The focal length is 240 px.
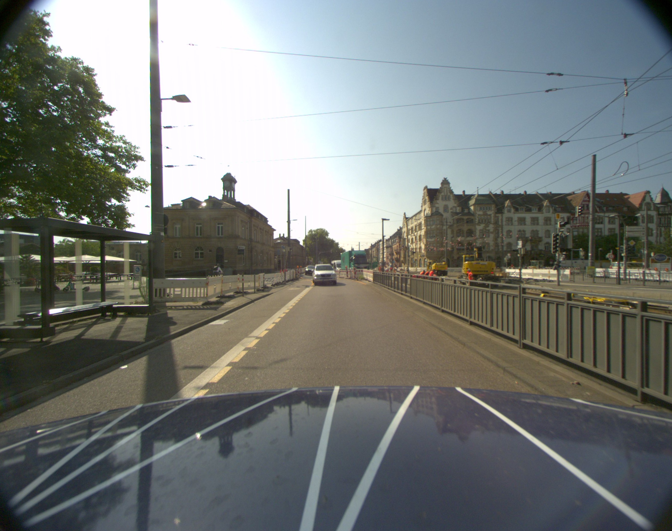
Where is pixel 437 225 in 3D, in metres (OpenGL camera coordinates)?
(26.89, 11.50, -63.58)

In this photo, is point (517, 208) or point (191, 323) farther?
point (517, 208)

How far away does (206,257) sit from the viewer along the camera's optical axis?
36267 millimetres

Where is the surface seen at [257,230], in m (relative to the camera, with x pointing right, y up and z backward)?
(-14.84, 6.98, -44.12)

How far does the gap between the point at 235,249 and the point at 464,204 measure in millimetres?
61942

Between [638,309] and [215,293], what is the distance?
16.9 m

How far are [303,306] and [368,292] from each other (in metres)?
5.14

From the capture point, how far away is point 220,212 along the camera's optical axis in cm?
3631

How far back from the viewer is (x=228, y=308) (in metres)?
9.38

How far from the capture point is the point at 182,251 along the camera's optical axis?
36.3 m

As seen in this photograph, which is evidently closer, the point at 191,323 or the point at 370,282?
the point at 191,323

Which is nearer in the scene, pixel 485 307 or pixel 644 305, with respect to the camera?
pixel 485 307

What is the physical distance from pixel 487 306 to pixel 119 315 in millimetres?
9811

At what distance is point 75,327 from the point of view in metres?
6.24

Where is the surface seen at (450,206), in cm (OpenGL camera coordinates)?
(3088, 1681, -6445)

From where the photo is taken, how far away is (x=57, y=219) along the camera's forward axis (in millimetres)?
21867

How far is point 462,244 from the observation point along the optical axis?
6454cm

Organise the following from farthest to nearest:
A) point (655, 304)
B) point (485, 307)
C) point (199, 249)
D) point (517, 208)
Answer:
point (517, 208)
point (199, 249)
point (655, 304)
point (485, 307)

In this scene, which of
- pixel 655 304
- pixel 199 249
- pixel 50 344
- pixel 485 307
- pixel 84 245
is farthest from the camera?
pixel 199 249

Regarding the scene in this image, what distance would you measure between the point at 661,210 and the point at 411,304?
104500 millimetres

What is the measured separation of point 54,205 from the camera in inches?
748

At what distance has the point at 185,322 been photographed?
23.5 feet

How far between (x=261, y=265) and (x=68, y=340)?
1647 inches
